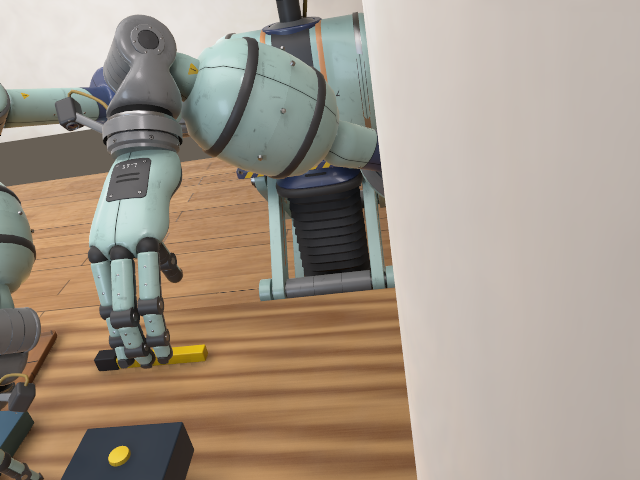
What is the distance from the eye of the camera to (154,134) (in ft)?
1.437

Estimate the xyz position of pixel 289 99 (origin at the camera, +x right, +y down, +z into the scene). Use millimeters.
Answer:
(-27, -125, 475)

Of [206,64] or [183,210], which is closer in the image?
[206,64]

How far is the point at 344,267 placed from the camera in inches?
43.64

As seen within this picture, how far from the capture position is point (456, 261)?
0.470ft

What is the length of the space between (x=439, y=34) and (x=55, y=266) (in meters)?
3.107

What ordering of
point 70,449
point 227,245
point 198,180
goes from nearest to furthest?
point 70,449 < point 227,245 < point 198,180

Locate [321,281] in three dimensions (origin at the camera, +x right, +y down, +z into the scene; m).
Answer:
(0.003, 0.076, 0.976)

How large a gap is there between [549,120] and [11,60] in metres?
5.999

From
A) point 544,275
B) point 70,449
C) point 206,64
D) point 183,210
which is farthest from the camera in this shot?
point 183,210

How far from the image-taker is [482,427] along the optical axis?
16.4 centimetres

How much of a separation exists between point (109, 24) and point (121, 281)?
516.0cm

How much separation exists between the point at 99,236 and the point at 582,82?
1.267ft

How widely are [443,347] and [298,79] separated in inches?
14.39

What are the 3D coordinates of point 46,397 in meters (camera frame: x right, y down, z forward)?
(-0.430, 0.248, 0.837)

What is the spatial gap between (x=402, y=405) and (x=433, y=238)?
601 mm

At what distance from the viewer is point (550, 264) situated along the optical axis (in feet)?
0.370

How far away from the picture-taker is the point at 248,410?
744 mm

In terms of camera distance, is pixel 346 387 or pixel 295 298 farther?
pixel 295 298

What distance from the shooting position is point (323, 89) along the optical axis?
499 mm

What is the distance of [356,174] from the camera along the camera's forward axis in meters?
0.985

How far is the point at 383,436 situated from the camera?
0.669 m

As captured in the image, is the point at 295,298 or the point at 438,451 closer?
the point at 438,451
